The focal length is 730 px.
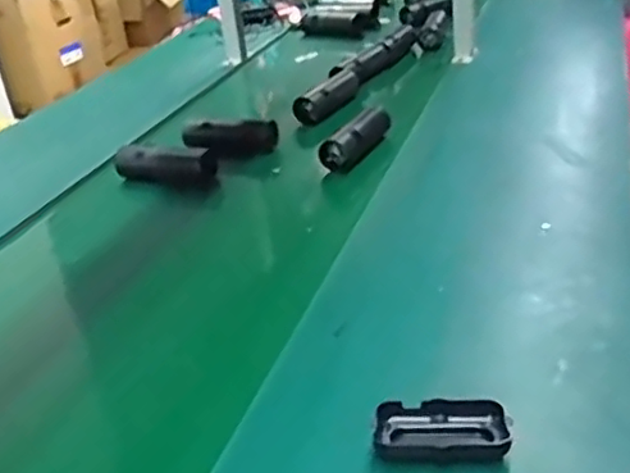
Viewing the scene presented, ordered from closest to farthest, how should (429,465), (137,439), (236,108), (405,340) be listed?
(429,465) < (405,340) < (137,439) < (236,108)

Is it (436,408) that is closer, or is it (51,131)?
(436,408)

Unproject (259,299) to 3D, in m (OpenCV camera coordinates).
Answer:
(-0.098, 0.109, 1.289)

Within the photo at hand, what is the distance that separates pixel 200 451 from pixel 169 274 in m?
0.33

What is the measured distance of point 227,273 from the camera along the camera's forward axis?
50.55 inches

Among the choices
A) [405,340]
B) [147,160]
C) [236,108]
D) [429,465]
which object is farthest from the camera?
[236,108]

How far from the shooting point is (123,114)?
2.03 meters

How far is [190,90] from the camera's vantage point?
1928 millimetres

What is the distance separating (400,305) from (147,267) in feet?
1.99

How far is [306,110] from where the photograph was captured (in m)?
1.43

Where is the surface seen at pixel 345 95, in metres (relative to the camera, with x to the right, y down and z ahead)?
(0.058, -0.275, 1.419)

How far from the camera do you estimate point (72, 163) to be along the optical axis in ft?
6.68

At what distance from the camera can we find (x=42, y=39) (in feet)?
8.82

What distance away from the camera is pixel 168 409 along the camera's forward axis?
1341mm

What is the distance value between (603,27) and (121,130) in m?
1.46

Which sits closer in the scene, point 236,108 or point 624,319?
point 624,319

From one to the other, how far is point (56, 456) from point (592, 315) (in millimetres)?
998

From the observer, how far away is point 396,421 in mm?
643

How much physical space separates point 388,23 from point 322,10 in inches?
8.38

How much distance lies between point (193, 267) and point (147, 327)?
143 mm

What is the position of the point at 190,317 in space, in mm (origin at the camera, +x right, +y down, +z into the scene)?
(-223, 143, 1315)

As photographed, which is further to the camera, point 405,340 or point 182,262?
point 182,262

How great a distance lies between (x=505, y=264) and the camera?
0.87 meters
